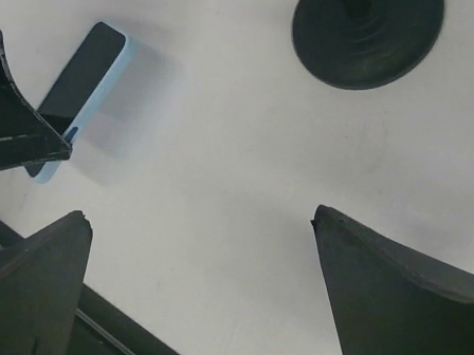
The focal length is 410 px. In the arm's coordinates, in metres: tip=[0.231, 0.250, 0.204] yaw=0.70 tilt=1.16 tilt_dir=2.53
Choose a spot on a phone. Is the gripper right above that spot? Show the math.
Phone: pixel (104, 55)
Spot straight below the gripper: (331, 236)
Gap right in the picture ≈ -0.160 m
Gap up in the picture ≈ 0.152 m
Picture right, in the arm's axes = (cos(yaw), sin(yaw)) = (cos(0.70), sin(0.70)) = (0.765, 0.644)
Picture up, in the arm's axes = (-sin(yaw), cos(yaw)) = (-0.644, 0.765)
Move = gap right · picture right + gap up · picture up = -0.160 · (0.765, 0.644) + 0.152 · (-0.644, 0.765) = (-0.220, 0.013) m
Goal = tip + move = (0.231, 0.250) + (-0.220, 0.013) = (0.011, 0.263) m
Length of the move = √((-0.220)² + 0.013²) = 0.220 m
Lined up (within 0.02 m)? 0.220 ≥ 0.02, so no
